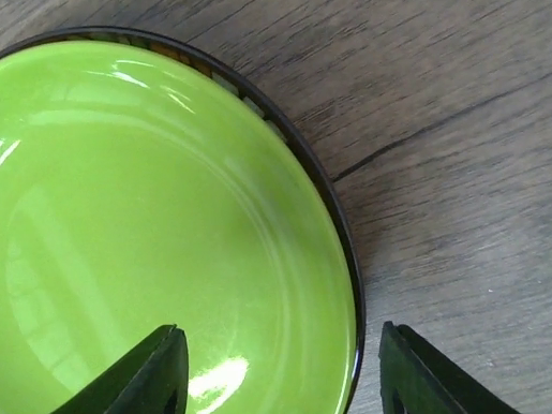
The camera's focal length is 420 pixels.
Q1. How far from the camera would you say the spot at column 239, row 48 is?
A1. about 121 mm

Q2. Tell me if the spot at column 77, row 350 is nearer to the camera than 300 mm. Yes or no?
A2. yes

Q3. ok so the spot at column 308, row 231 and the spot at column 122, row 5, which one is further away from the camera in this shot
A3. the spot at column 122, row 5

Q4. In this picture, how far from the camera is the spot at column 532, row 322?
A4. about 115 mm

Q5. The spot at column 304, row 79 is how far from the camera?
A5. about 118 mm

